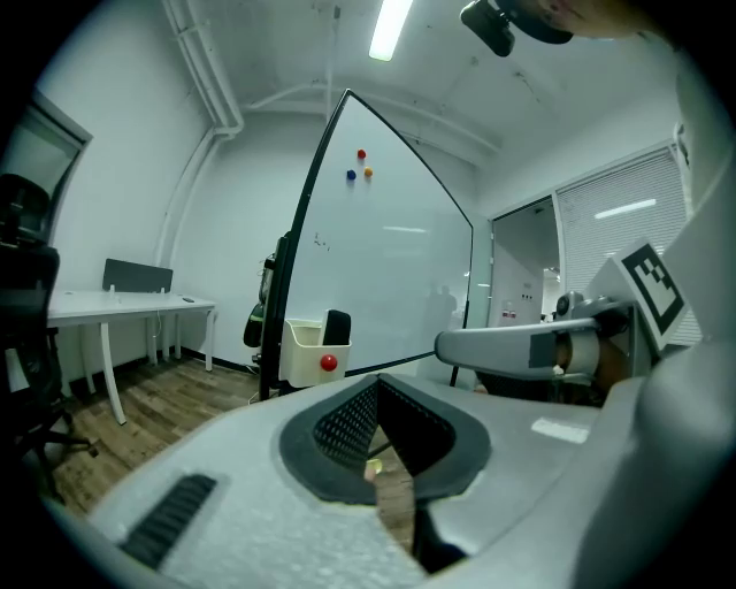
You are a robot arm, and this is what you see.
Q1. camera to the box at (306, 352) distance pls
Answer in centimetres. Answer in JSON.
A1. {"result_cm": 28.4}

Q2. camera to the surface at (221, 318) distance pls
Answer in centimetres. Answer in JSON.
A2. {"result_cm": 153.2}

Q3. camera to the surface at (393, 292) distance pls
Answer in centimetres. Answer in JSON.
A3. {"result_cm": 58.9}

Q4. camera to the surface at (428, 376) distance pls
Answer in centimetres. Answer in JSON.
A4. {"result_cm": 187.9}

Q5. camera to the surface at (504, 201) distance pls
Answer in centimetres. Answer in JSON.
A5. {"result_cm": 182.2}

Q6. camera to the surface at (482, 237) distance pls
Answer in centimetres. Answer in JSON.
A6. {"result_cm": 203.0}

